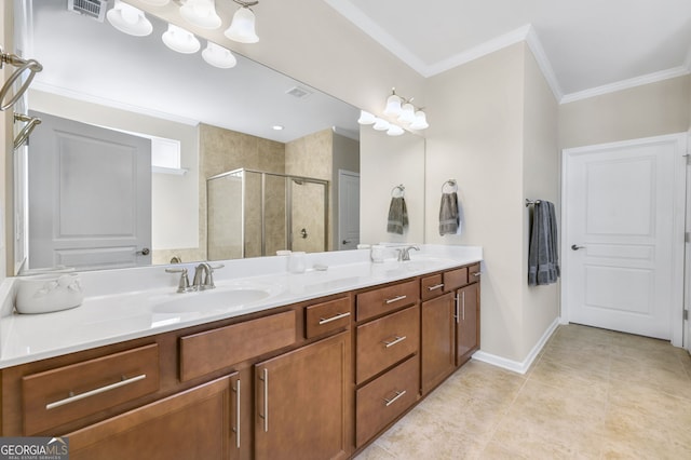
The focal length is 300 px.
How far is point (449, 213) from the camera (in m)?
2.547
